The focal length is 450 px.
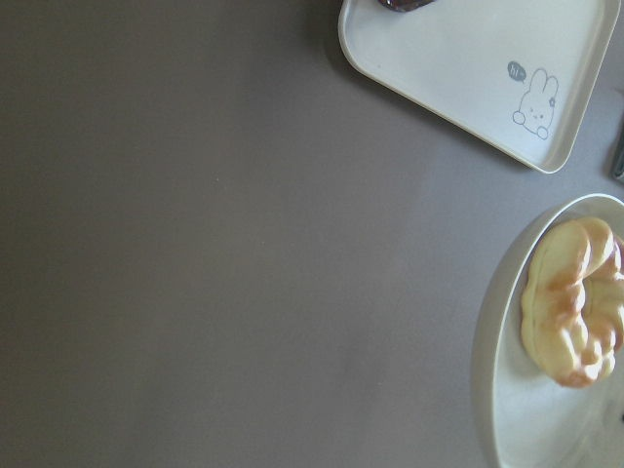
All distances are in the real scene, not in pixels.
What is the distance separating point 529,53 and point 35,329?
49.2cm

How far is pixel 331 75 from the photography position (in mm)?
361

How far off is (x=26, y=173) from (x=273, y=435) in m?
0.28

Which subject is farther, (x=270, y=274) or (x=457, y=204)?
(x=457, y=204)

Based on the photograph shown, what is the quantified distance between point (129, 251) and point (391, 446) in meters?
0.33

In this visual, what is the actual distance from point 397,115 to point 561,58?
21.7cm

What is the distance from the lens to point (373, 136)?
38.9 centimetres

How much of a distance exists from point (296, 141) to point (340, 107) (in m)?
0.05

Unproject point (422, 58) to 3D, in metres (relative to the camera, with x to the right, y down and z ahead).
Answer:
(0.096, -0.155, 0.395)

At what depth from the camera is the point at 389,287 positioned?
429 millimetres

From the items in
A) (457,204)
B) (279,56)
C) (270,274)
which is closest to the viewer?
(279,56)

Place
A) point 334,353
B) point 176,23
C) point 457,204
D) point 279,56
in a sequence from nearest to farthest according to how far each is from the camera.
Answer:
1. point 176,23
2. point 279,56
3. point 334,353
4. point 457,204

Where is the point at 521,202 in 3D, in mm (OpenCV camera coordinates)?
(225, -37, 490)

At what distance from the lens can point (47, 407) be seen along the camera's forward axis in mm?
311

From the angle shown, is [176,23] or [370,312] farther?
[370,312]

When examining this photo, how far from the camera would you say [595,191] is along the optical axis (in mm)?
547

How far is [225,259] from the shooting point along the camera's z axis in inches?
13.77

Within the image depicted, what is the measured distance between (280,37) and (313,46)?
2.8cm

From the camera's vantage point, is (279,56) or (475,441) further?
(475,441)

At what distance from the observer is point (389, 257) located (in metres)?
0.42

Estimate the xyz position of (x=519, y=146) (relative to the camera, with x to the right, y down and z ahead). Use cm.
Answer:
(21.4, -9.3, 46.9)

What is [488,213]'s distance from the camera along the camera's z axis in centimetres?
47.1

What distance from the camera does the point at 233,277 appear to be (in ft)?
1.17
